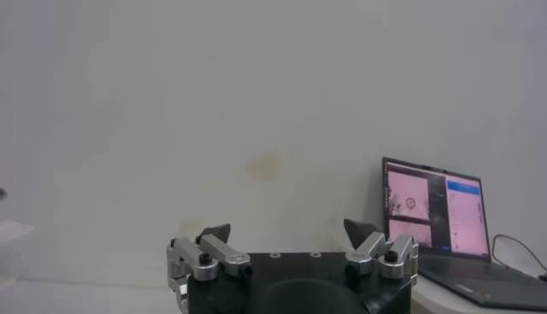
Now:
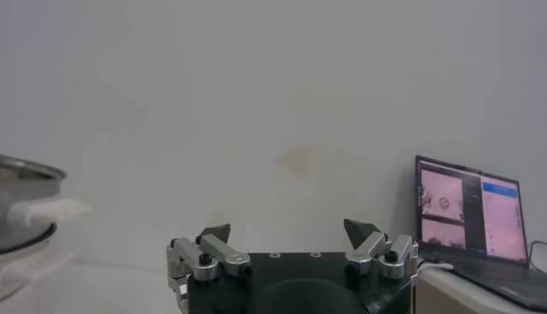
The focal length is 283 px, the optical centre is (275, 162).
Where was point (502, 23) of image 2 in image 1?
[460, 27]
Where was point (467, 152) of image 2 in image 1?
[432, 152]
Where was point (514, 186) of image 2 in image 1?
[477, 183]
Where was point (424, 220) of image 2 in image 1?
[391, 221]
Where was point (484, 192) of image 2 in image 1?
[448, 190]
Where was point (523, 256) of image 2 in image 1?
[485, 251]
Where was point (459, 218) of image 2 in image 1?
[425, 217]
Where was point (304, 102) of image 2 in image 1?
[270, 108]
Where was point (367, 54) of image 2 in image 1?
[332, 58]
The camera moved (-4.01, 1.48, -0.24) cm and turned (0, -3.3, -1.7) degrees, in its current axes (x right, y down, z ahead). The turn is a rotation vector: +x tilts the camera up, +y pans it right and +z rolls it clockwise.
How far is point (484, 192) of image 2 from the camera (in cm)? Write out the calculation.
Match in image 1: (448, 190)
Lens distortion: small
Corrected for the turn = (448, 190) rotated by (0, 3.3, 1.7) degrees = (470, 197)
Shift in x = 470 − 484 = -14 px
Pixels from centre = 470 − 275 = 195 px
Depth = (focal length × move right − pixels from centre × move ahead) ÷ shift = (283 × (-4.01) − 195 × (-0.24)) ÷ (-14) = (-1134.83 − (-46.8)) ÷ (-14) = -1088.03 ÷ (-14) = 77.7 cm
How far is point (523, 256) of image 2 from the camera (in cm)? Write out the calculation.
Match in image 1: (485, 251)
Lens distortion: small
Corrected for the turn = (485, 251) rotated by (0, 3.3, 1.7) degrees = (509, 262)
Shift in x = 509 − 523 = -14 px
Pixels from centre = 509 − 275 = 234 px
Depth = (focal length × move right − pixels from centre × move ahead) ÷ shift = (283 × (-4.01) − 234 × (-0.24)) ÷ (-14) = (-1134.83 − (-56.16)) ÷ (-14) = -1078.67 ÷ (-14) = 77.0 cm
